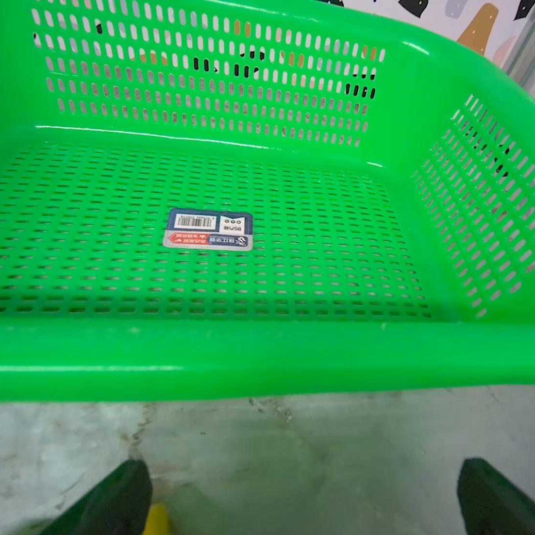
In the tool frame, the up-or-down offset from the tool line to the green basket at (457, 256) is 0.8 centimeters up.
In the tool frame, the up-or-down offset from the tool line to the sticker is 2.5 centimeters up.
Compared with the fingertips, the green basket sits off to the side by 10.0 centimeters to the right.
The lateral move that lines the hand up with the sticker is 7.3 centimeters to the left.
